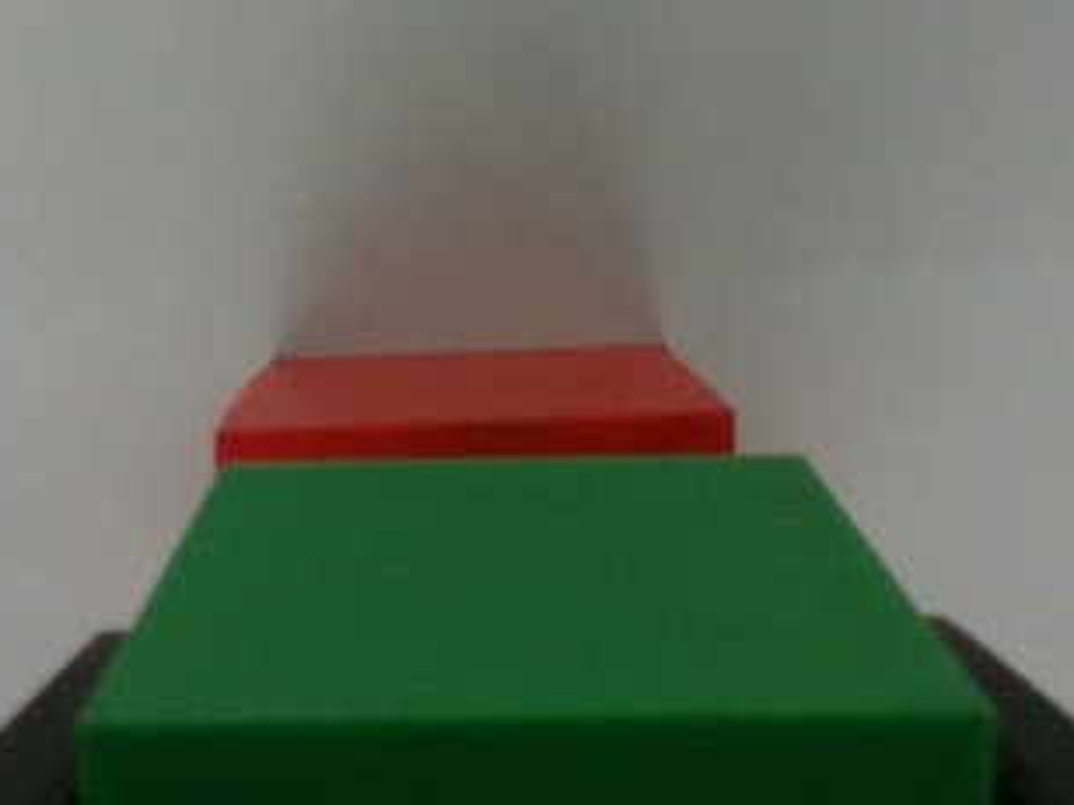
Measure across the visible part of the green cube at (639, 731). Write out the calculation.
True size ~ 5.3 cm
Edge pixels: (82, 731), (991, 731)
Apparent size = 991 - 82 = 909 px
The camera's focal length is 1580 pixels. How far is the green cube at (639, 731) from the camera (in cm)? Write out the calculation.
Distance from the camera = focal length * true size / apparent size = 1580 * 5.3 / 909 = 9.2 cm
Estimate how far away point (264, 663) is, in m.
0.099
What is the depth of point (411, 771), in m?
0.091
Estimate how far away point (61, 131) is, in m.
0.189
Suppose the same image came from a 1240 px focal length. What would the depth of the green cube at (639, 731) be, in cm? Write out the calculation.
Distance from the camera = focal length * true size / apparent size = 1240 * 5.3 / 909 = 7.2 cm
